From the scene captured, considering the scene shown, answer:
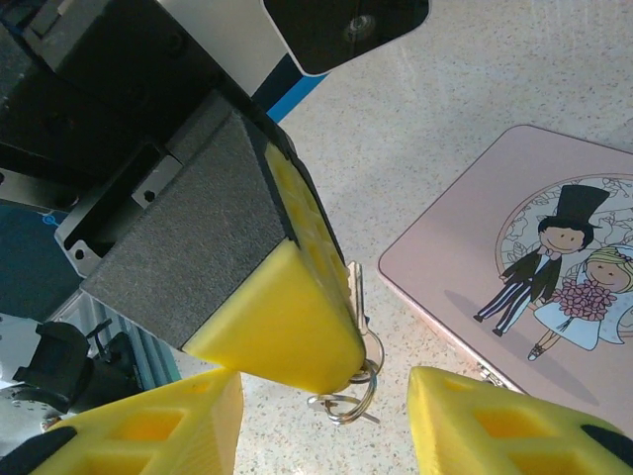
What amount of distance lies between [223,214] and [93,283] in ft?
0.12

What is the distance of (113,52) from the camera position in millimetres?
80

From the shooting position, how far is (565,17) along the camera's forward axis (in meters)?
0.49

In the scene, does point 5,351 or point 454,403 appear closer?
point 454,403

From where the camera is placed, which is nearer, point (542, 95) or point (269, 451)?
point (269, 451)

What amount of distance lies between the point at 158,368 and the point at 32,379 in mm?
146

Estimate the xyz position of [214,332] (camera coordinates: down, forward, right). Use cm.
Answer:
(1.9, 8.2, -2.2)

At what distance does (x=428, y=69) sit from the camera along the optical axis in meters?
0.57

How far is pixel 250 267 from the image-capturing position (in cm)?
8.1

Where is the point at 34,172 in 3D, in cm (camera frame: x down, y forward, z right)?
(-1.7, 9.6, -7.1)

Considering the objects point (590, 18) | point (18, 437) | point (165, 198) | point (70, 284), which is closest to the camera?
point (165, 198)

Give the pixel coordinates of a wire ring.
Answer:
(352, 399)

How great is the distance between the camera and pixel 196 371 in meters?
0.47

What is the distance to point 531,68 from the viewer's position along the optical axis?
1.541 ft

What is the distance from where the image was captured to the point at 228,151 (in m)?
0.09

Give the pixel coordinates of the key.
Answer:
[355, 286]

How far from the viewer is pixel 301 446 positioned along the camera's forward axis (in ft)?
1.15

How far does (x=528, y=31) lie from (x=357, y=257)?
1.270ft

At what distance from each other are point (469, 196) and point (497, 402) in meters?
0.26
